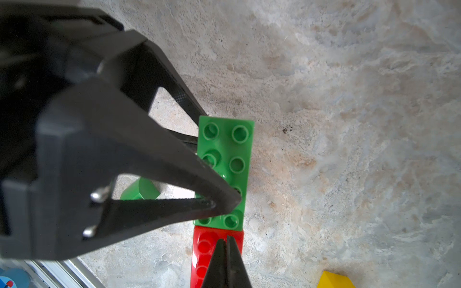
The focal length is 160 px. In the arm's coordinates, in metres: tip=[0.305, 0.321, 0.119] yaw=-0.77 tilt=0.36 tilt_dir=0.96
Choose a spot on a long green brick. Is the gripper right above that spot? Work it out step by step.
Long green brick: at (226, 159)
Going straight down, the gripper lands at: (225, 235)
Error right in the picture ≈ 0.000 m
Error up in the picture ≈ 0.046 m
Picture right, in the arm's axes = (cos(yaw), sin(yaw)) = (cos(-0.77), sin(-0.77)) = (0.718, -0.696)
Picture up, in the arm's axes = (-sin(yaw), cos(yaw)) = (0.696, 0.718)
Move = error right × picture right + error up × picture up = 0.000 × (0.718, -0.696) + 0.046 × (0.696, 0.718) = (0.032, 0.033) m
Target = tip + move = (0.305, 0.321) + (0.032, 0.033) = (0.337, 0.354) m
Length of the move = √(0.032² + 0.033²) = 0.046 m
Lined up (within 0.02 m)? 0.046 ≥ 0.02, so no
